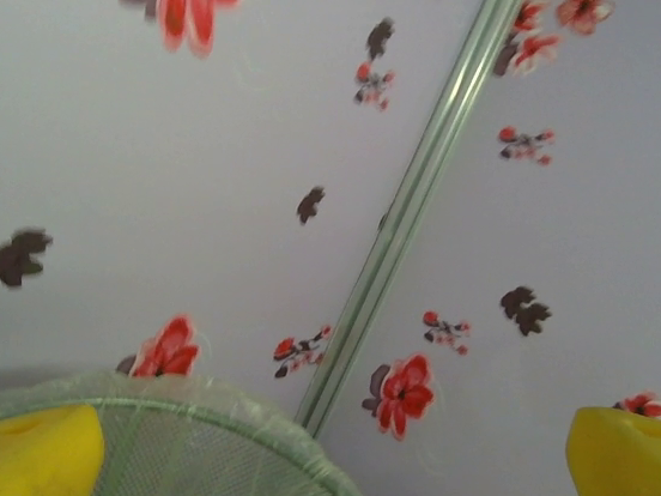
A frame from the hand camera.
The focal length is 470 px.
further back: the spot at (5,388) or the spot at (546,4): The spot at (546,4).
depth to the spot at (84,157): 30.6 cm.
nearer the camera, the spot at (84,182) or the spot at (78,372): The spot at (84,182).
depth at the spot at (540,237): 53.8 cm.
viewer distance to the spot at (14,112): 26.6 cm.
